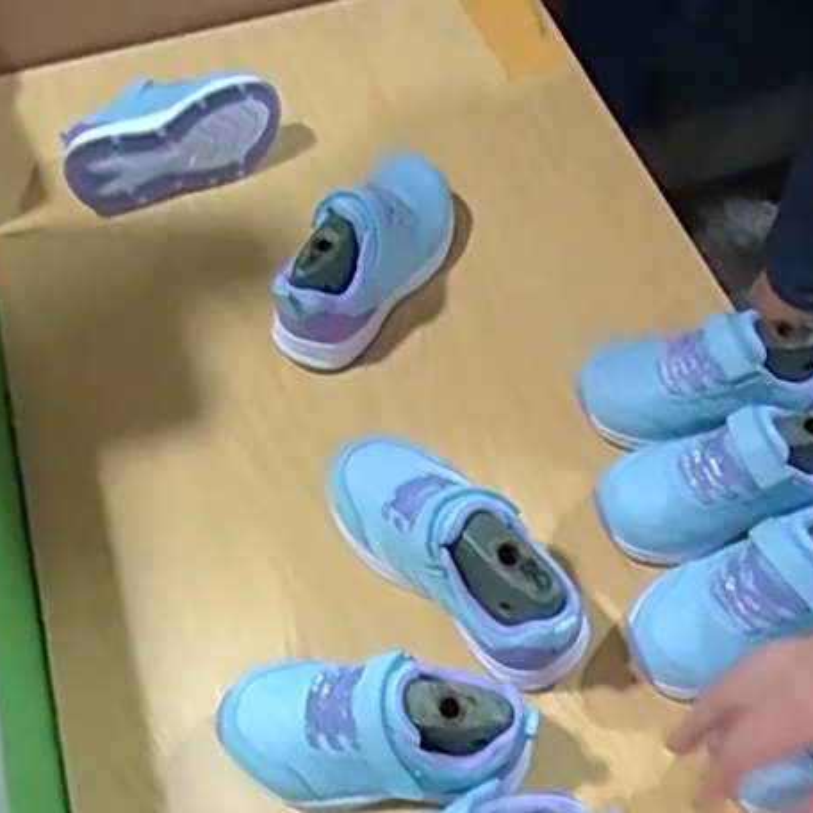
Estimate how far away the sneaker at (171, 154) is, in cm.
71.6
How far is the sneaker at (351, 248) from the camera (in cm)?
65.9
